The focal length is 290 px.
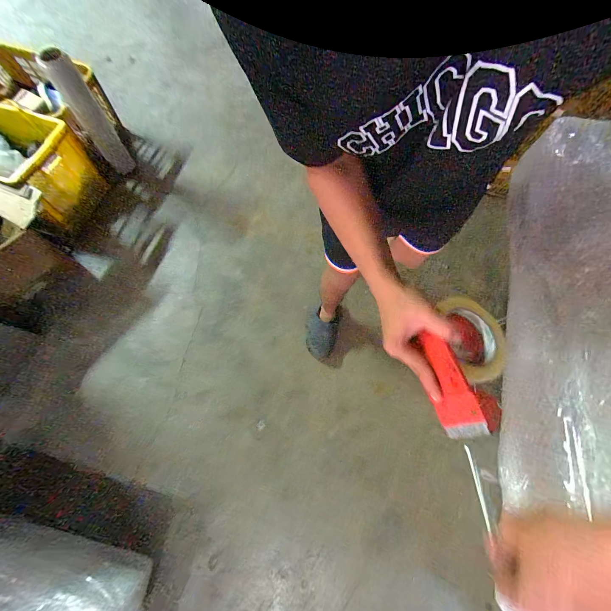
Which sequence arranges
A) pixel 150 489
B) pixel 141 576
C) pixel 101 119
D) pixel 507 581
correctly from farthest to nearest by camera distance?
pixel 101 119 > pixel 150 489 > pixel 141 576 > pixel 507 581

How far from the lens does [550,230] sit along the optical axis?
1.544 feet

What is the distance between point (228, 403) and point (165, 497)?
1.253 feet

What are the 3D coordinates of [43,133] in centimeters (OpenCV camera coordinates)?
(-107.0, -70.3, 118.5)

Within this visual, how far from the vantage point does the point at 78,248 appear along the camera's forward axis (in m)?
1.160

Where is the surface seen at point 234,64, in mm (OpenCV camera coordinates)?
(-420, -1425, 1716)

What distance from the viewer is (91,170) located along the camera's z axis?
125.9 centimetres

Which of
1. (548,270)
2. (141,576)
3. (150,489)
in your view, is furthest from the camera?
(150,489)

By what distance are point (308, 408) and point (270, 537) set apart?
1.470 ft

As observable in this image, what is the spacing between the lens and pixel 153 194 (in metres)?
1.399

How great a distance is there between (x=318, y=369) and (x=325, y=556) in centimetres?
64.9

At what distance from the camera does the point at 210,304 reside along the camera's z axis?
126.1 cm

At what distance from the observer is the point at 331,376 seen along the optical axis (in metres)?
1.213

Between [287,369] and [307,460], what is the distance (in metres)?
0.348

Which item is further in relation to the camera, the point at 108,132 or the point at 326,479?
the point at 108,132

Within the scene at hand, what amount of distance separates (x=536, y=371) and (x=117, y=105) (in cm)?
204.5

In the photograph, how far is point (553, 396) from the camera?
1.291 ft

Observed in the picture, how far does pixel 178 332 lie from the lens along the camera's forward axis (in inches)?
47.83

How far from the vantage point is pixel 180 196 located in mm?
1412

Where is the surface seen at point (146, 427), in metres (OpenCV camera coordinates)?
(-0.609, 0.469, 1.111)

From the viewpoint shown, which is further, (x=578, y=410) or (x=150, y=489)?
(x=150, y=489)

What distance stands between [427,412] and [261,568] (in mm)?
826

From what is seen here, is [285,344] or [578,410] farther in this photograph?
[285,344]
